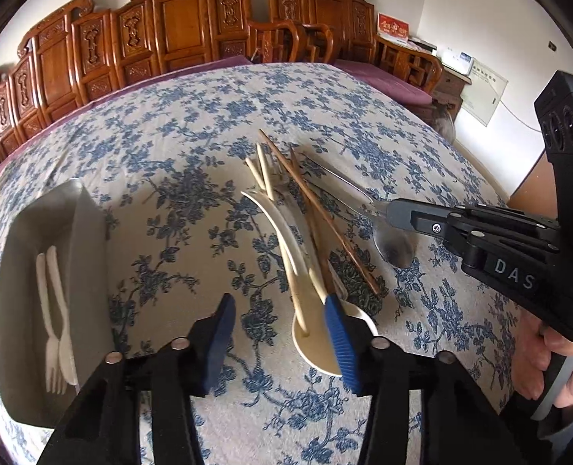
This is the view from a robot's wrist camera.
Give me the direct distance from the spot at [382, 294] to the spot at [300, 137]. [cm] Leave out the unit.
21.3
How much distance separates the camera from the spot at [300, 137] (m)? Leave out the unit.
0.283
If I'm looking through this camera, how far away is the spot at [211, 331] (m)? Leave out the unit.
0.083
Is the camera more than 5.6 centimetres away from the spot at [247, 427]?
yes
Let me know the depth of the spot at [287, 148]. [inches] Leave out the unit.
10.4
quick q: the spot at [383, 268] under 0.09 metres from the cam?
no
